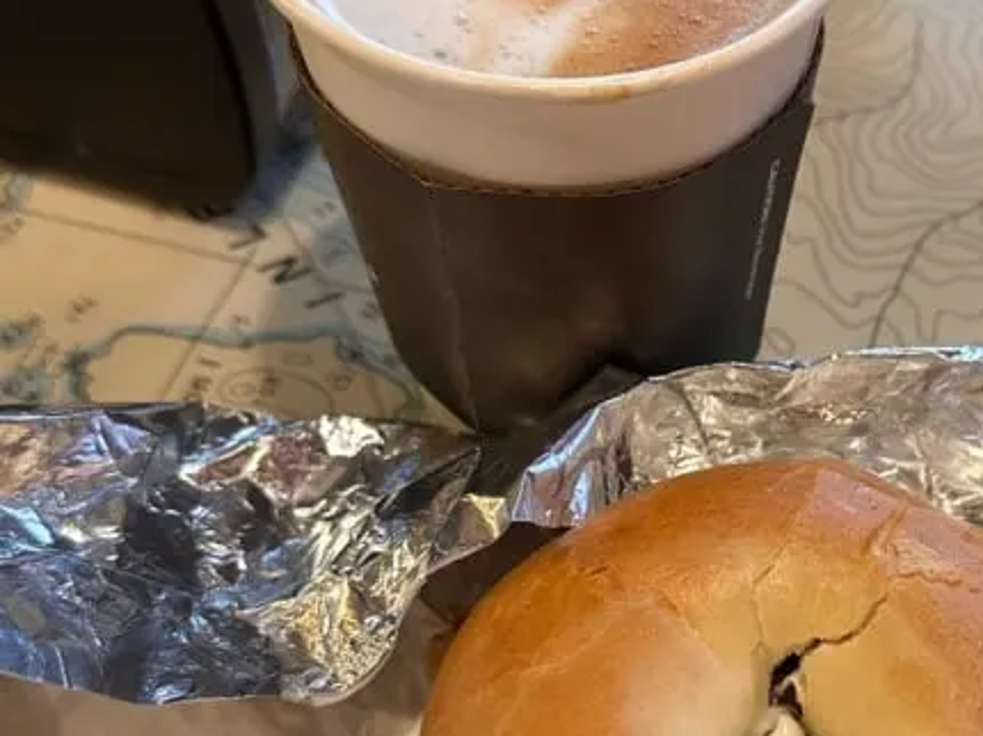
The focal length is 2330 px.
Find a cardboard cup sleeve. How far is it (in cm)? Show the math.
Position in the image: (568, 266)
Edges: (376, 280), (778, 248)
Span in the image = √((778 − 376)² + (280 − 248)²) = 403 px
Real span ≈ 6.3 cm
Distance = focal length × real span / span in the image = 2330 × 6.3 / 403 = 36.4 cm
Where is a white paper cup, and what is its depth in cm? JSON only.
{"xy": [545, 108], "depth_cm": 32.6}
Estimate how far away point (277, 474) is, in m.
0.38
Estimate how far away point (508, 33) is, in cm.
34.3
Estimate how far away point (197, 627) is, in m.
0.36
